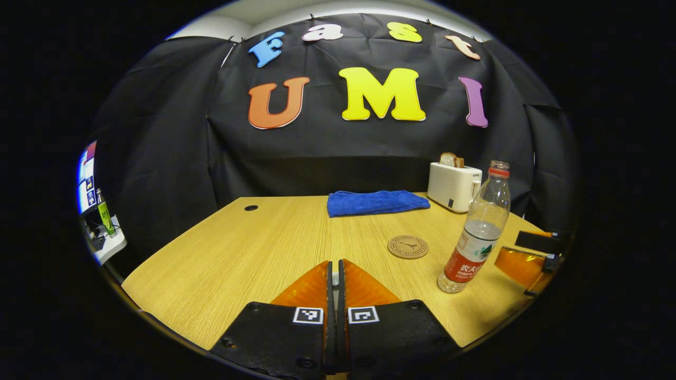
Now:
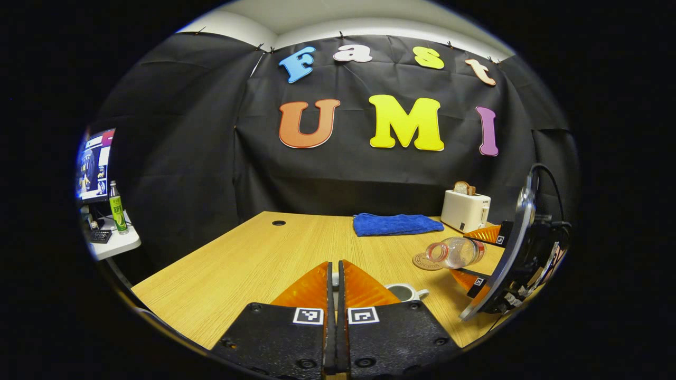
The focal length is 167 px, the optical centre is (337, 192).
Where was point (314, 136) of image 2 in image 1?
[283, 115]
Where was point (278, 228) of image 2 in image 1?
[250, 213]
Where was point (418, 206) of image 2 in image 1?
[400, 181]
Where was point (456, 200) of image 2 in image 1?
[443, 173]
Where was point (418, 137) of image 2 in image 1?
[395, 107]
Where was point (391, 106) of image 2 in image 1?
[363, 77]
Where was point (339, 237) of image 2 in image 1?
[310, 219]
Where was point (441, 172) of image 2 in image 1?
[424, 143]
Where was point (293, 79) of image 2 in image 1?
[262, 64]
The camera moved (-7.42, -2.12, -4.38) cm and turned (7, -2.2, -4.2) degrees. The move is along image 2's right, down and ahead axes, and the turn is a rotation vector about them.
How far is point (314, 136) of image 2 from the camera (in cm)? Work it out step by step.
Match in image 1: (283, 115)
Lens distortion: too large to triangulate
Estimated depth ≈ 69.9 cm
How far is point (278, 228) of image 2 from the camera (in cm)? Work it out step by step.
Match in image 1: (250, 213)
Lens distortion: too large to triangulate
Estimated depth ≈ 53.7 cm
